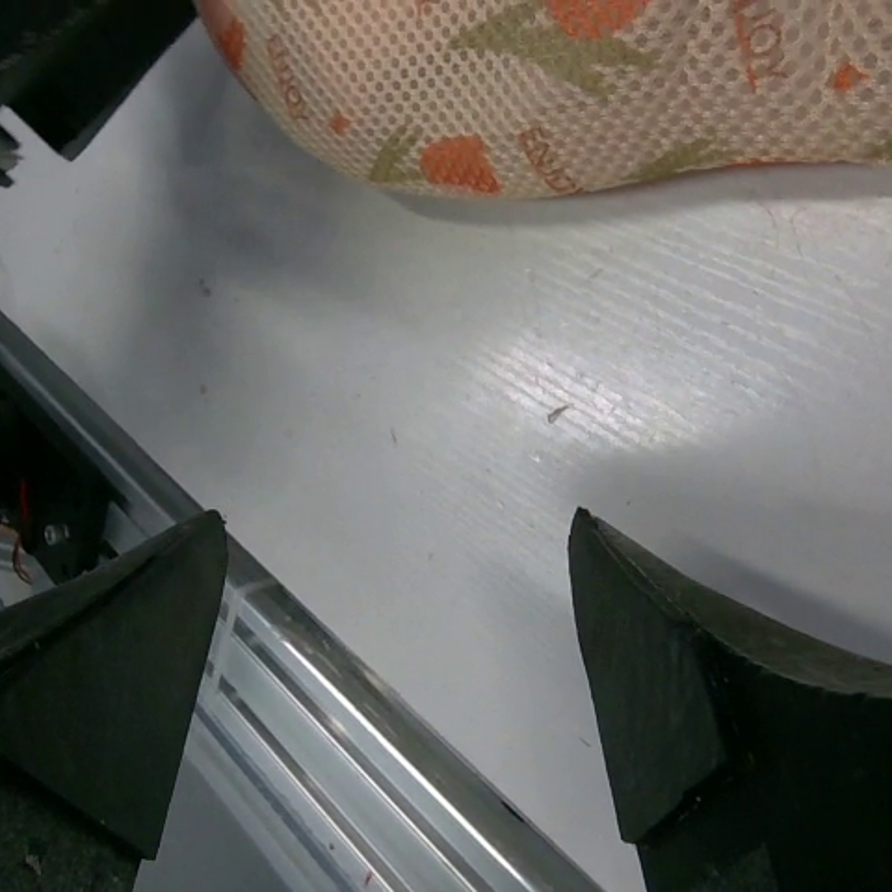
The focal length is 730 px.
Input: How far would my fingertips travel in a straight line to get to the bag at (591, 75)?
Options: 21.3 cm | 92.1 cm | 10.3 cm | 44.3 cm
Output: 10.3 cm
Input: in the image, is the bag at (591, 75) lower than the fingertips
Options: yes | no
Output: no
